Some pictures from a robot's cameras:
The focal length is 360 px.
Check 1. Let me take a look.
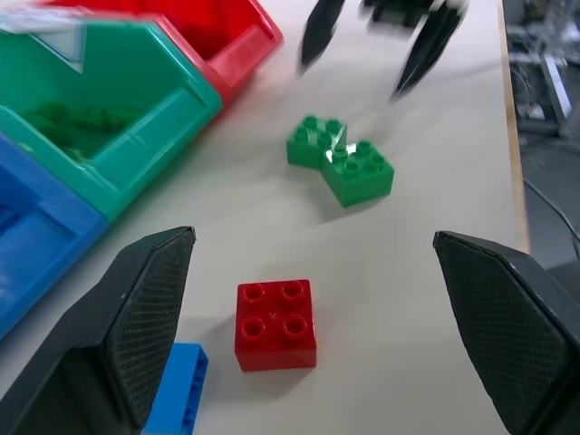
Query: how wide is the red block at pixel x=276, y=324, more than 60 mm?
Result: no
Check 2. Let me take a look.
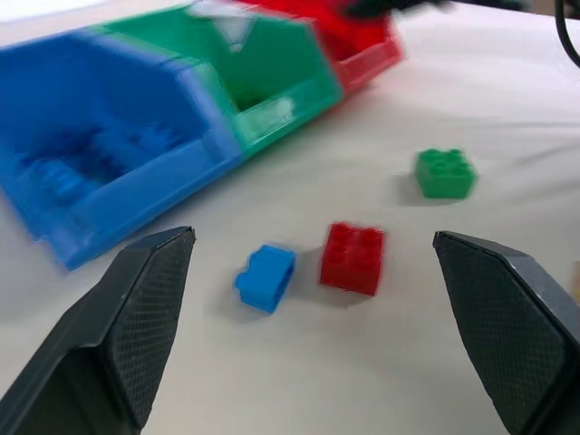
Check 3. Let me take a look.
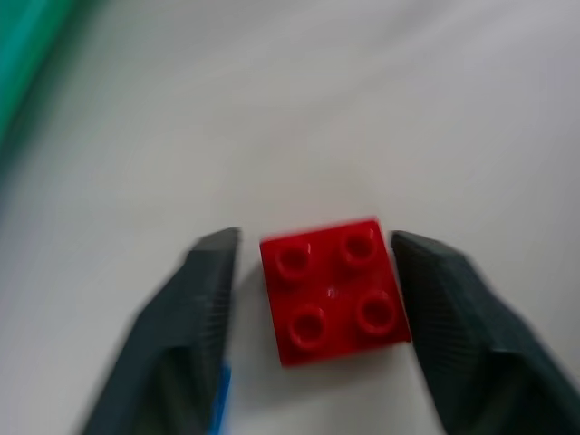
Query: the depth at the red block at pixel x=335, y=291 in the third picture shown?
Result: Looks like 93 mm.
